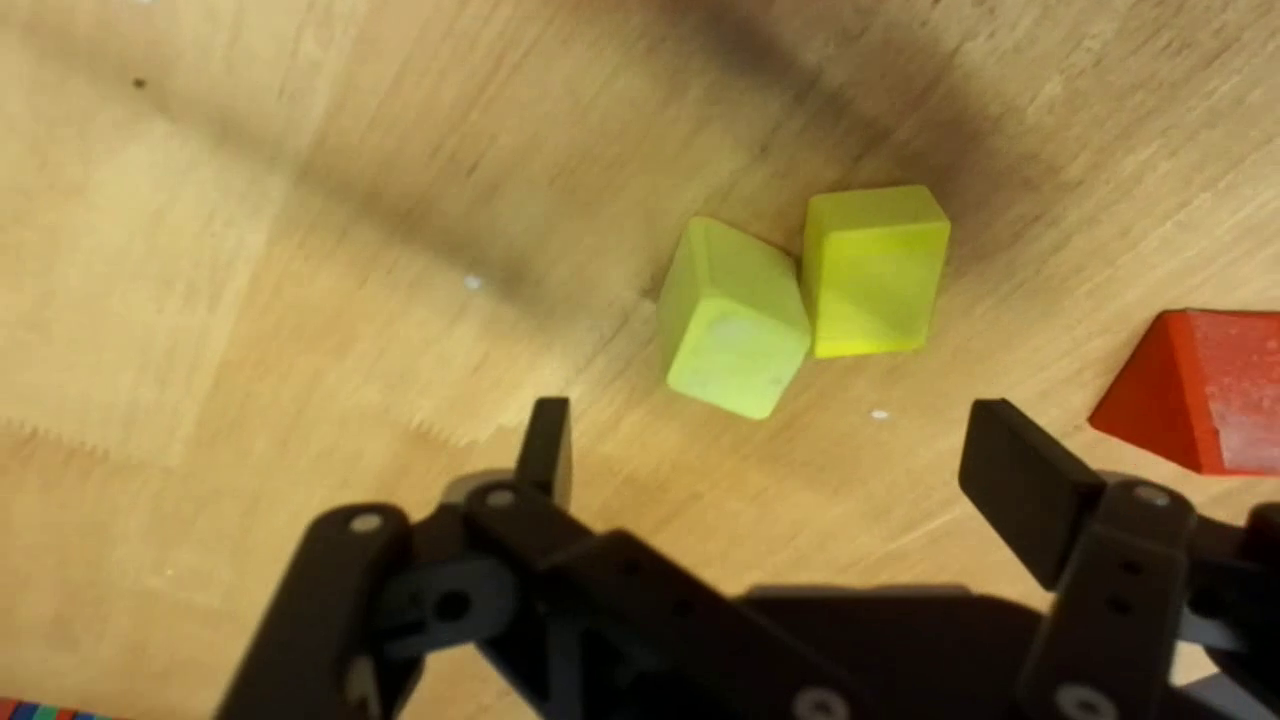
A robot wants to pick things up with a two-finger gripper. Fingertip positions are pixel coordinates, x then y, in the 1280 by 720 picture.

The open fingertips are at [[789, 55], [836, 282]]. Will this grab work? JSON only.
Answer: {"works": false, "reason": "finger_hits_object"}

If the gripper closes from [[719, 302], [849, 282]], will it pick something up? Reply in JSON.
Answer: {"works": false, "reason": "too_narrow"}

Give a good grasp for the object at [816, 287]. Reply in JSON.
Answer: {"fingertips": [[612, 287], [966, 234]]}

